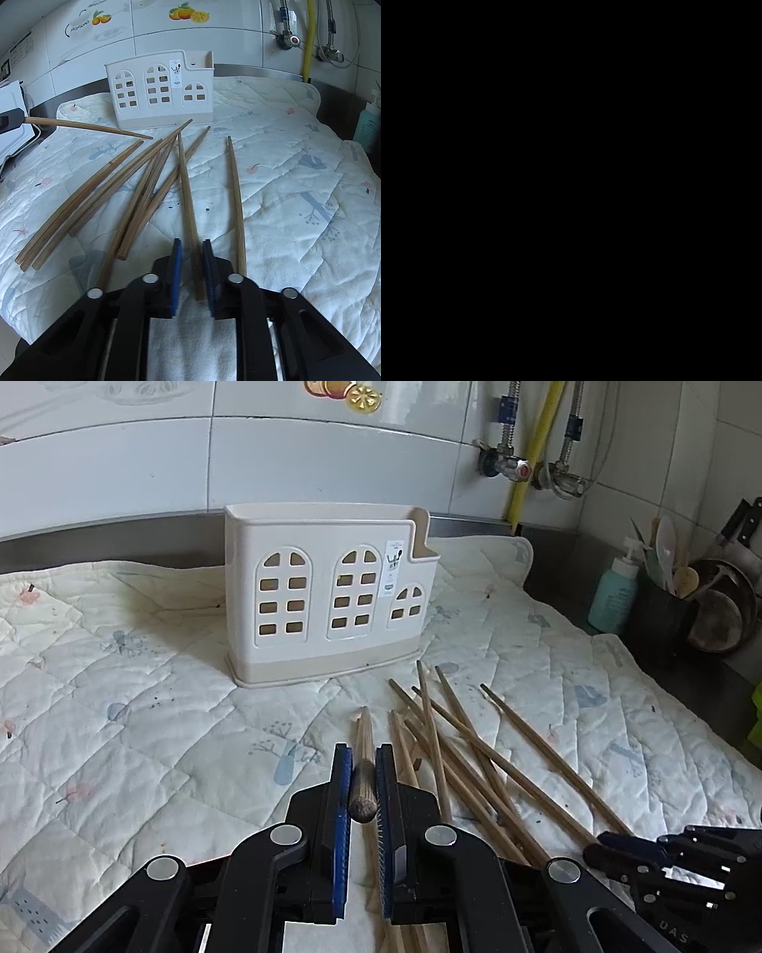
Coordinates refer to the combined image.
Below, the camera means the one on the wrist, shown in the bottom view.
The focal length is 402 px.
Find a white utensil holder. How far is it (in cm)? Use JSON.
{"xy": [327, 602], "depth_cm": 32.2}
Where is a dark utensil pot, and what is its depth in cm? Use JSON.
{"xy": [665, 618], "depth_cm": 47.6}
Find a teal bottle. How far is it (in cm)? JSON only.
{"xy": [613, 595], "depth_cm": 54.2}
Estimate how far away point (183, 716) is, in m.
0.283
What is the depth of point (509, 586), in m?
0.616
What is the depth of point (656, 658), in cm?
49.8
